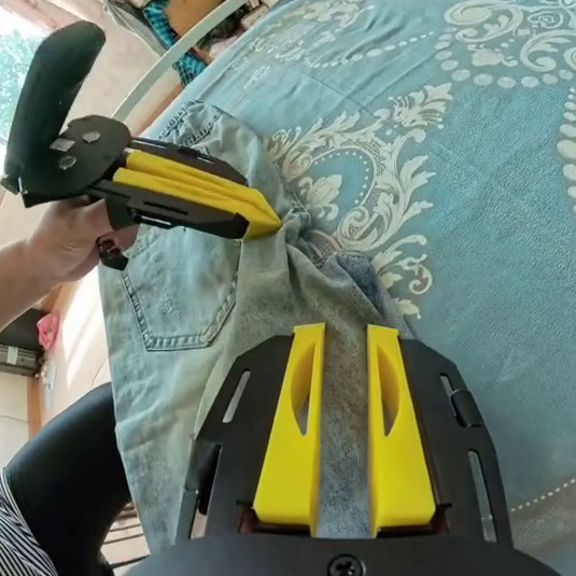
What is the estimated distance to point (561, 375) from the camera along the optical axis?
0.111 metres

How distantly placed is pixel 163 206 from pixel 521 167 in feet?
0.776

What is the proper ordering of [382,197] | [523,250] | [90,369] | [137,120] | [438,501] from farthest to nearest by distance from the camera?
[137,120], [90,369], [382,197], [523,250], [438,501]

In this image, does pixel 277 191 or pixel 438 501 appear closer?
pixel 438 501

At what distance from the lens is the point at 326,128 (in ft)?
0.925

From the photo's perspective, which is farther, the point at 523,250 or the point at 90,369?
the point at 90,369

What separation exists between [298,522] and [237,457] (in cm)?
2.3

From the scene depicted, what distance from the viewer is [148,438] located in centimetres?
24.3

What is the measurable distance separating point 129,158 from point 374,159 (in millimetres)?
183

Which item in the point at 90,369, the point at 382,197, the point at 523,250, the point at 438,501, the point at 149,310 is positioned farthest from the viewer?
the point at 90,369

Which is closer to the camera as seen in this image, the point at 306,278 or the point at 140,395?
the point at 306,278

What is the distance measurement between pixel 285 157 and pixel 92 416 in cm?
37.7

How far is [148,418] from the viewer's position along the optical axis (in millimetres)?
252

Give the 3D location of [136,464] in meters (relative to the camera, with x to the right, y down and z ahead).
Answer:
(-0.150, 0.154, 0.236)

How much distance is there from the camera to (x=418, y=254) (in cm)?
18.5

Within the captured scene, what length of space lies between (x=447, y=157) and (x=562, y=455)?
0.212m

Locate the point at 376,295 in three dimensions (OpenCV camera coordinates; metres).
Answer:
(0.054, 0.004, 0.182)

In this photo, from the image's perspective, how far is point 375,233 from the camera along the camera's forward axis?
8.25 inches

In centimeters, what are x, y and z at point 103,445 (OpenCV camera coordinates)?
(-23.8, 17.8, 31.0)

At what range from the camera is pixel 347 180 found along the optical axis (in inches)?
9.54

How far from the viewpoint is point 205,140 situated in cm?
32.8

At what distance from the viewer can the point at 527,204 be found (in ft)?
0.497

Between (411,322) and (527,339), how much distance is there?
70 mm
